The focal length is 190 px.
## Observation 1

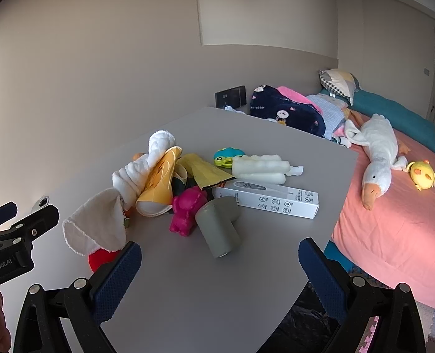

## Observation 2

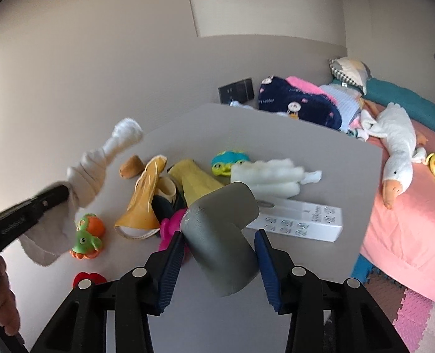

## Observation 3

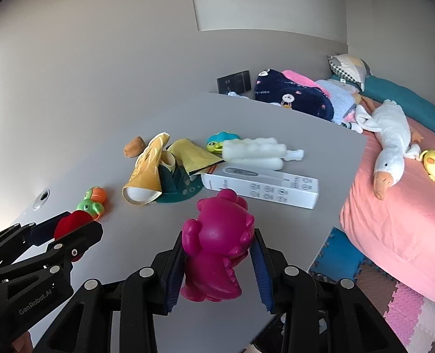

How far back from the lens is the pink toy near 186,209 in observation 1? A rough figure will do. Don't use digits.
Twenty-two centimetres
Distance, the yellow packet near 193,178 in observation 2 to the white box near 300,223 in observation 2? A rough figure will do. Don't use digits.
Thirteen centimetres
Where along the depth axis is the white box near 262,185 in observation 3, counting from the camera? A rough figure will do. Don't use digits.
Twenty-one centimetres
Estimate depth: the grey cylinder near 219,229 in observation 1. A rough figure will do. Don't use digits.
Nineteen centimetres
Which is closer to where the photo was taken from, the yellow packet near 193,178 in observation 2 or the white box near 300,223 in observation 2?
The white box
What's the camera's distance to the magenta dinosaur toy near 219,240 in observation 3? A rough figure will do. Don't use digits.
Nine centimetres
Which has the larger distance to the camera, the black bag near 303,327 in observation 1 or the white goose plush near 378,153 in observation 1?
The white goose plush
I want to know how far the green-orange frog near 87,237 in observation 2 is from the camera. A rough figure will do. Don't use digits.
Nineteen centimetres
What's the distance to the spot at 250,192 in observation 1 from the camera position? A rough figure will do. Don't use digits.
Twenty-four centimetres
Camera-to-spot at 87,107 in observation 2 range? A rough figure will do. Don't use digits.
Thirty-three centimetres
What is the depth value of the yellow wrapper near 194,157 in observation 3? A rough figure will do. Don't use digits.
Twenty-five centimetres
